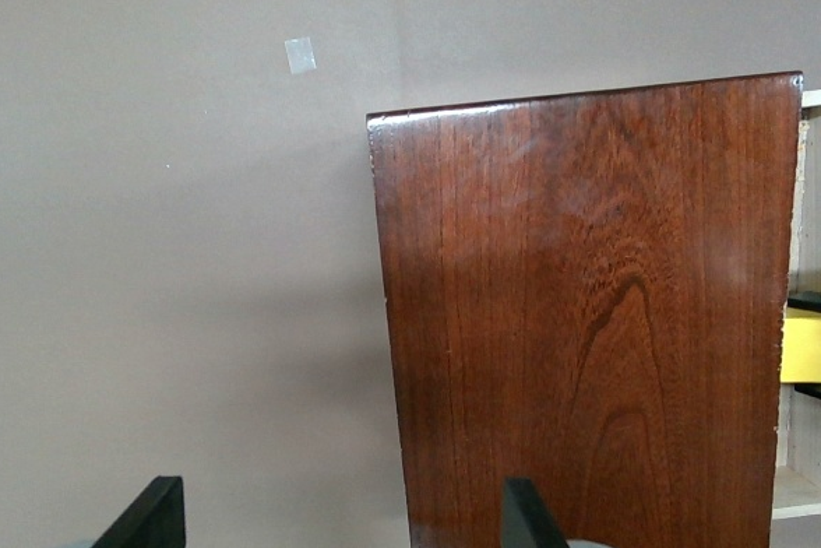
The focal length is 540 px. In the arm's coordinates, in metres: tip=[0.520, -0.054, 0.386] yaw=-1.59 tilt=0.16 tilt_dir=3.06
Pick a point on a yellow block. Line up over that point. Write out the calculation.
Yellow block: pixel (800, 366)
Spot straight below the gripper: (371, 250)
Gap right in the image ≈ 0.315 m
Gap up in the image ≈ -0.057 m
Image right, in the arm's axes = (cos(yaw), sin(yaw)) = (cos(-1.59), sin(-1.59)) = (-0.019, -1.000)
Image up, in the arm's axes = (-sin(yaw), cos(yaw)) = (1.000, -0.019)
Move = gap right × image right + gap up × image up = 0.315 × (-0.019, -1.000) + (-0.057) × (1.000, -0.019) = (-0.063, -0.314) m
Goal = tip + move = (0.520, -0.054) + (-0.063, -0.314) = (0.457, -0.368) m
Length of the move = √((-0.063)² + (-0.314)²) = 0.320 m
Lined up to begin with (within 0.02 m)? 0.320 ≥ 0.02, so no
